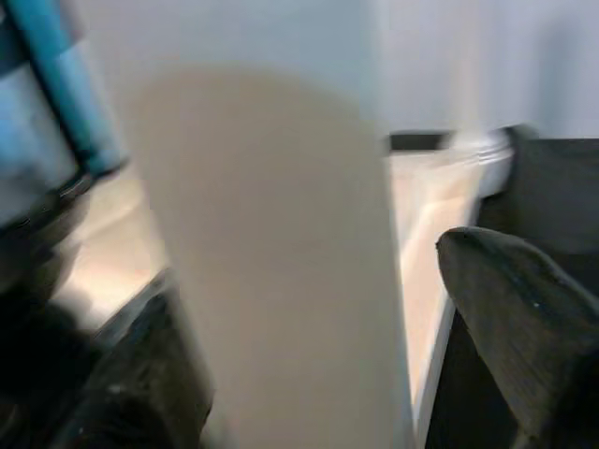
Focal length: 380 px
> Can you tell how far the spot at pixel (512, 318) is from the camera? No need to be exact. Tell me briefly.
The depth of the spot at pixel (512, 318) is 7 cm.
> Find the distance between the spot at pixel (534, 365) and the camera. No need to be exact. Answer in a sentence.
The camera's distance to the spot at pixel (534, 365) comes out to 6 cm.
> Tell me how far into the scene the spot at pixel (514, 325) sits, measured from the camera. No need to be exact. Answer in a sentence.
The distance from the camera to the spot at pixel (514, 325) is 7 cm.
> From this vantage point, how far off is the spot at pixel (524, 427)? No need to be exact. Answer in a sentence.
As far as I can tell, the spot at pixel (524, 427) is 6 cm from the camera.
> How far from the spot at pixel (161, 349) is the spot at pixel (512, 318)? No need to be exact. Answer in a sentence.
Between the spot at pixel (512, 318) and the spot at pixel (161, 349), the distance is 6 cm.
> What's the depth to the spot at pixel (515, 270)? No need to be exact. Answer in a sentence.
The spot at pixel (515, 270) is at a depth of 7 cm.
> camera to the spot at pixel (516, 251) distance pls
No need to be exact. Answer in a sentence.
The camera is separated from the spot at pixel (516, 251) by 8 cm.
